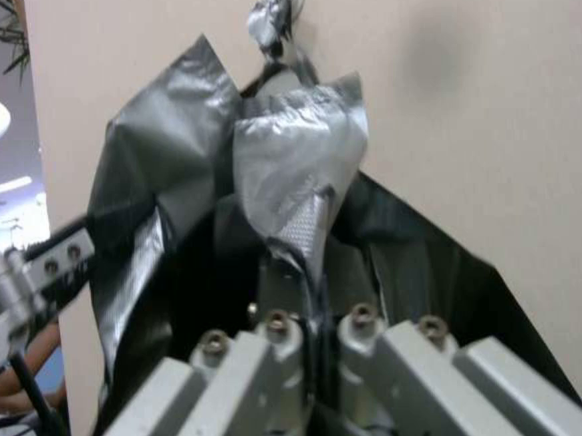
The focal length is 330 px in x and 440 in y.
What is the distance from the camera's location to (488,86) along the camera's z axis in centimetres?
27.0

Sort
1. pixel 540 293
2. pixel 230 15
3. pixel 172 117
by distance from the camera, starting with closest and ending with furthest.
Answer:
pixel 172 117, pixel 540 293, pixel 230 15

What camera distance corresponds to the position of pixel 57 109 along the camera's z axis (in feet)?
1.967

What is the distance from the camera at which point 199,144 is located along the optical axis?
0.481ft

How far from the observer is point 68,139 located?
57.7cm

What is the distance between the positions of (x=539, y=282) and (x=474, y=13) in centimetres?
17.1

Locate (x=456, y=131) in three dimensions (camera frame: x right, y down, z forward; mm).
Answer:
(141, -55, 282)

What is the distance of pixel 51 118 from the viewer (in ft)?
2.004

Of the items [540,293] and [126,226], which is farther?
[540,293]

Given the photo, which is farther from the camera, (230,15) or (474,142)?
(230,15)

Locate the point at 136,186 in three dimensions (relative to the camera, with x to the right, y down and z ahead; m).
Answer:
(-0.070, -0.011, 0.144)

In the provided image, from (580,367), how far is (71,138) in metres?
0.718

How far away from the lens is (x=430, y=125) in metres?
0.291

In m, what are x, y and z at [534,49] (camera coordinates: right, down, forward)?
(0.189, -0.098, 0.256)

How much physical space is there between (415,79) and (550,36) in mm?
97

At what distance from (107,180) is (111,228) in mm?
16

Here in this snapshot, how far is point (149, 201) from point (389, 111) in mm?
234

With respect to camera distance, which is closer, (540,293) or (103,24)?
(540,293)

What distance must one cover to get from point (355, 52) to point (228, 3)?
176mm

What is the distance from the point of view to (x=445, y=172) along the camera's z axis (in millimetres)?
287

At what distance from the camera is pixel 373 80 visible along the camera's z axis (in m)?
0.313

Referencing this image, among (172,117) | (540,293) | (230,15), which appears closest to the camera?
(172,117)

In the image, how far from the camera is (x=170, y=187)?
148 mm
